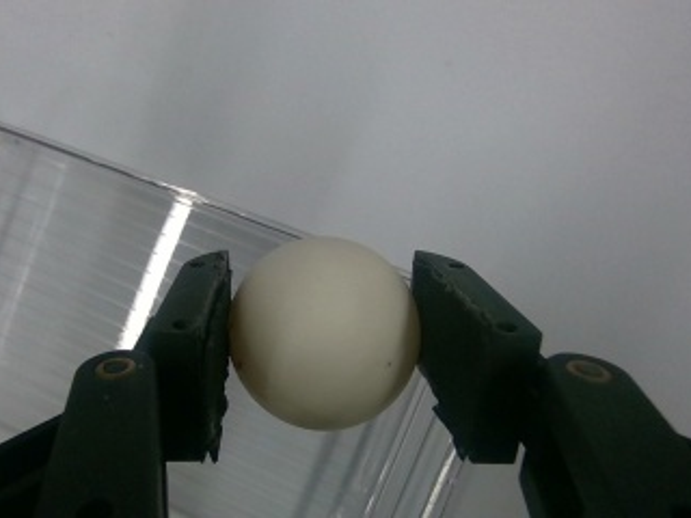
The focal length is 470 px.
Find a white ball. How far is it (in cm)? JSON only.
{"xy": [322, 311], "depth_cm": 7.7}
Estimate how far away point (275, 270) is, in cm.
9.0
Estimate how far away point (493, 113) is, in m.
0.22
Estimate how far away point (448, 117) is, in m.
0.23
